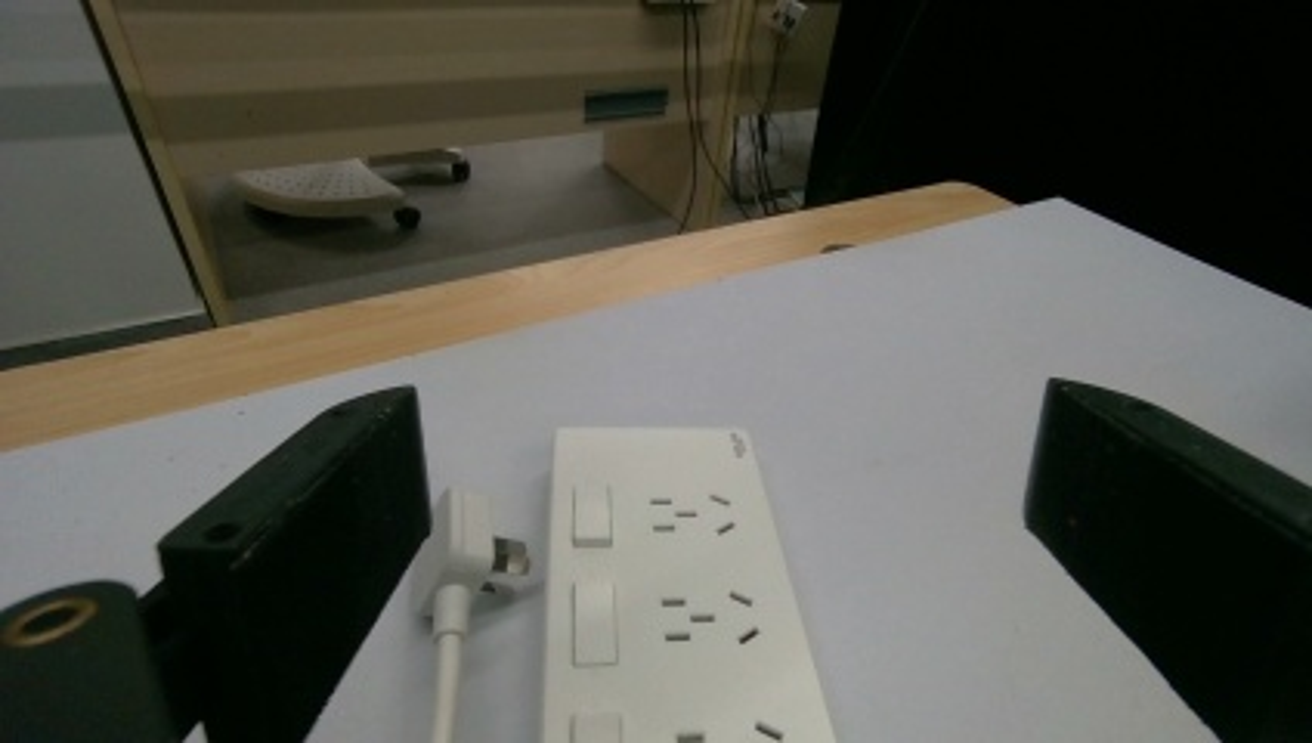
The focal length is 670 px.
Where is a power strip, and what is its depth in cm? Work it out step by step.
Location: (682, 595)
Opposite edges: (546, 585), (790, 585)
Size in pixels = 790 - 546 = 244 px
Physical size ≈ 8.5 cm
Distance = focal length × physical size / size in pixels = 670 × 8.5 / 244 = 23.3 cm
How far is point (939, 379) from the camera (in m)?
0.38
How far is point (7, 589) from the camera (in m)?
0.23
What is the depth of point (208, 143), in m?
1.13
